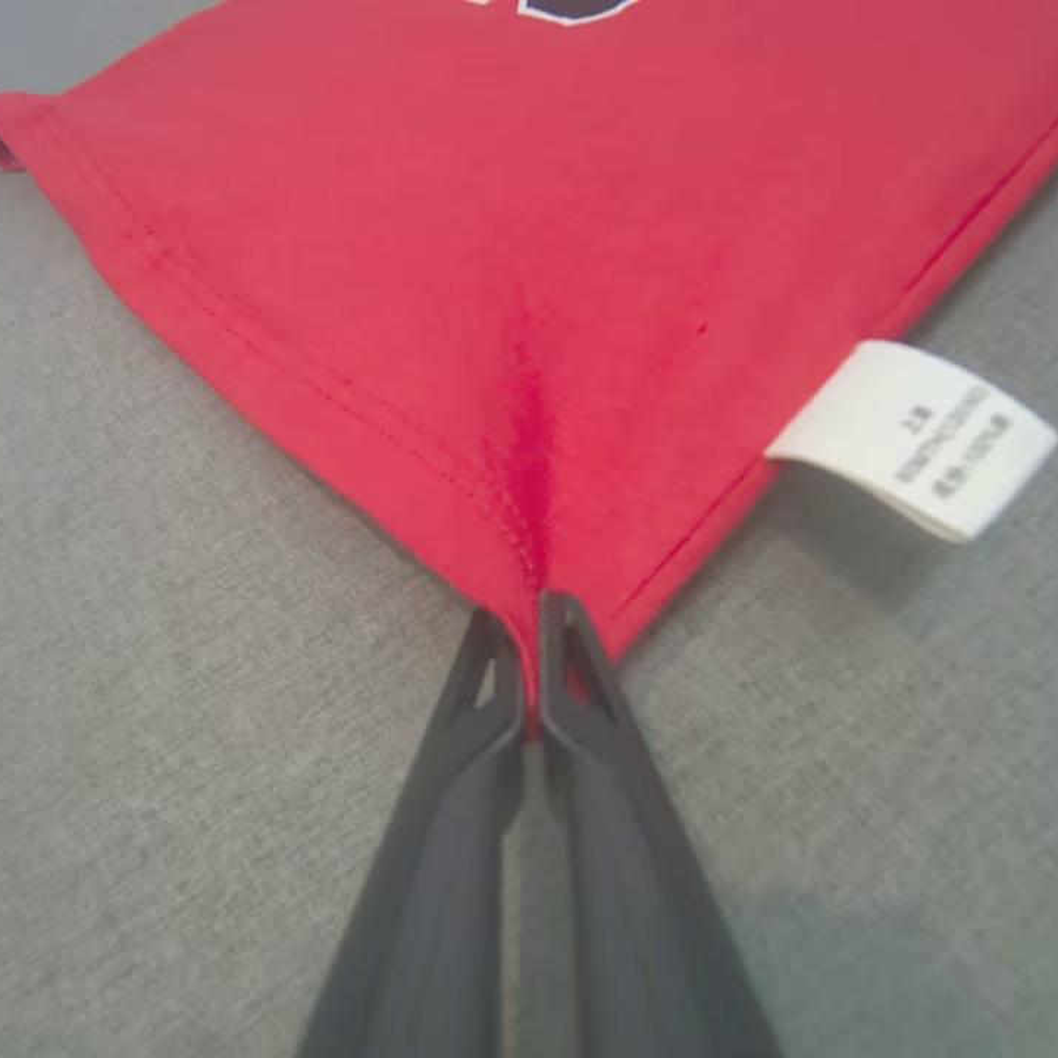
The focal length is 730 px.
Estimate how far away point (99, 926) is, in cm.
11.2
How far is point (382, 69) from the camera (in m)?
0.197
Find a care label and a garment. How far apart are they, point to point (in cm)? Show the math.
Care label: pixel (914, 438), depth ~ 9.8 cm
Garment: pixel (487, 222), depth ~ 15.8 cm
Offset in the image plane ~ 8.2 cm
Depth offset = 15.8 - 9.8 = 6.0 cm
Distance = sqrt(offset in the image plane**2 + depth offset**2) = sqrt(8.2**2 + 6.0**2) = 10.2 cm
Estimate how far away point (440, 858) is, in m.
0.063
